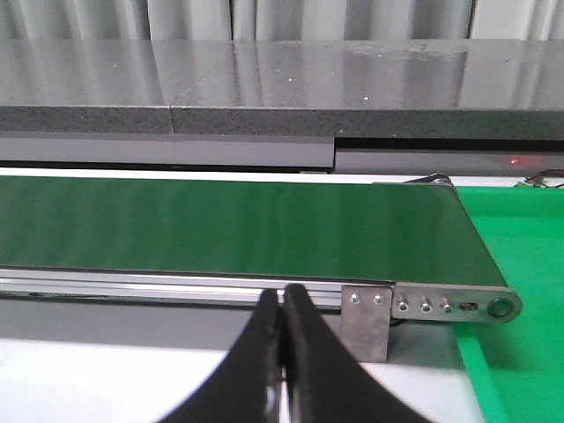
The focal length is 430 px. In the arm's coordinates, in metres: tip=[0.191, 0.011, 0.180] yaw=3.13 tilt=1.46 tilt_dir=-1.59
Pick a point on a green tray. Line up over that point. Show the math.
Green tray: at (514, 361)
Spot straight below the gripper: below the picture
Error right in the picture ≈ 0.164 m
Error up in the picture ≈ 0.140 m
Picture right, in the arm's axes = (cos(yaw), sin(yaw)) = (cos(3.13), sin(3.13)) = (-1.000, 0.012)
Picture up, in the arm's axes = (-sin(yaw), cos(yaw)) = (-0.012, -1.000)
Move = error right × picture right + error up × picture up = 0.164 × (-1.000, 0.012) + 0.140 × (-0.012, -1.000) = (-0.166, -0.138) m
Target = tip + move = (0.191, 0.011) + (-0.166, -0.138) = (0.025, -0.127) m
Length of the move = √((-0.166)² + (-0.138)²) = 0.216 m
Lined up already (within 0.02 m)? 0.216 ≥ 0.02, so no
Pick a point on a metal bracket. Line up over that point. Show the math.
Metal bracket: at (365, 304)
Spot straight below the gripper: below the picture
Error right in the picture ≈ 0.055 m
Error up in the picture ≈ 0.144 m
Picture right, in the arm's axes = (cos(yaw), sin(yaw)) = (cos(3.13), sin(3.13)) = (-1.000, 0.012)
Picture up, in the arm's axes = (-sin(yaw), cos(yaw)) = (-0.012, -1.000)
Move = error right × picture right + error up × picture up = 0.055 × (-1.000, 0.012) + 0.144 × (-0.012, -1.000) = (-0.057, -0.143) m
Target = tip + move = (0.191, 0.011) + (-0.057, -0.143) = (0.134, -0.132) m
Length of the move = √((-0.057)² + (-0.143)²) = 0.154 m
Lined up already (within 0.02 m)? 0.154 ≥ 0.02, so no
